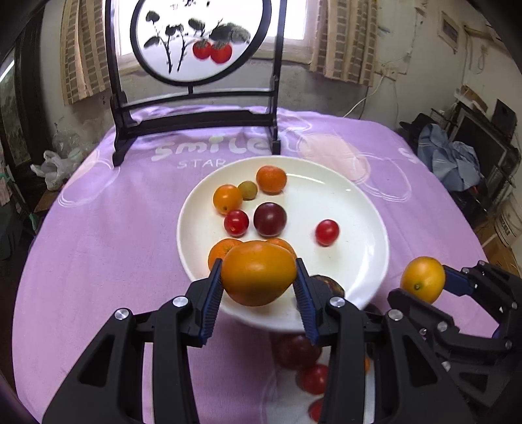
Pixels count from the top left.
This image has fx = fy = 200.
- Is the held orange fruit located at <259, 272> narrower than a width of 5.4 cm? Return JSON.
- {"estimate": true}
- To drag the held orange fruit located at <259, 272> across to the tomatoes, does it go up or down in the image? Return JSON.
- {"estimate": "down"}
